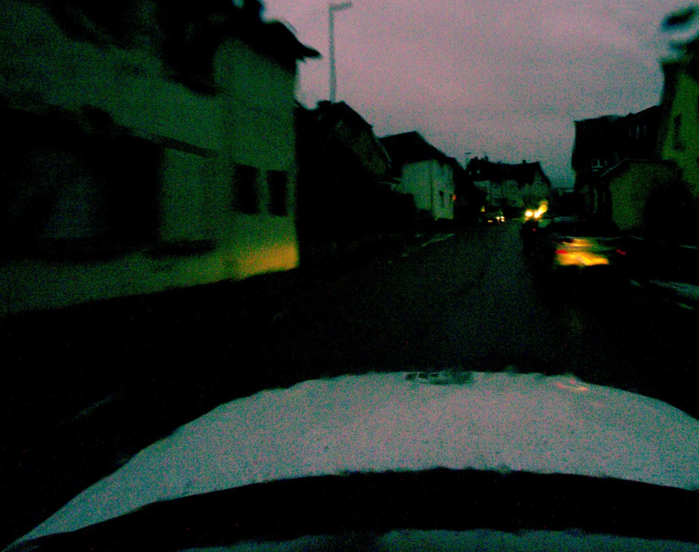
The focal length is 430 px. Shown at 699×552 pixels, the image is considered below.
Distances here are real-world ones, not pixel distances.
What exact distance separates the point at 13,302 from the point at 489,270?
9143 millimetres

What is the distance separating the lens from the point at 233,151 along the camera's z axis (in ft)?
30.0

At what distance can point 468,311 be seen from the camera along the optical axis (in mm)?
6710

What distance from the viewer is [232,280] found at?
9366mm

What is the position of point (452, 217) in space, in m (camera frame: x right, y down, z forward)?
(9.36, -5.11, 37.87)

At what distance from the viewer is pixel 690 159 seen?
48.1ft

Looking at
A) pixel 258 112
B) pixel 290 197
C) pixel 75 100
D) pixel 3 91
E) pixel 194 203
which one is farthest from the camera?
pixel 290 197

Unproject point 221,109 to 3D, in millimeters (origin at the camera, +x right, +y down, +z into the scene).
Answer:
(-2526, -3311, 8891)

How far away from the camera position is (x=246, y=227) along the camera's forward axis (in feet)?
32.2

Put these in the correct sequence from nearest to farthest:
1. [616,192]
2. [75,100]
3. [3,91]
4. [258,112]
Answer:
[3,91] < [75,100] < [258,112] < [616,192]

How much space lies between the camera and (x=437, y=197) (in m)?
33.1

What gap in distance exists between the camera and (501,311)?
6.57m

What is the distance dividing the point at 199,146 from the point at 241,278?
2.84m

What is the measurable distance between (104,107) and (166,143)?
114 centimetres

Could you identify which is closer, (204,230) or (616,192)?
(204,230)

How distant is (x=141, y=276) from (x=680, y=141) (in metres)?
20.5

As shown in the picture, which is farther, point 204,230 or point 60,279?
point 204,230

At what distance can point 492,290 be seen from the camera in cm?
818

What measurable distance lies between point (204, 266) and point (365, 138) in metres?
25.7

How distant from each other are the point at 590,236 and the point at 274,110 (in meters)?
7.93

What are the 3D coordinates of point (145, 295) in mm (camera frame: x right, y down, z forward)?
(-3078, 231, 7540)

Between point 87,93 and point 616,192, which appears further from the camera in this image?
point 616,192

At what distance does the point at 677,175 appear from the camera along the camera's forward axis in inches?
657
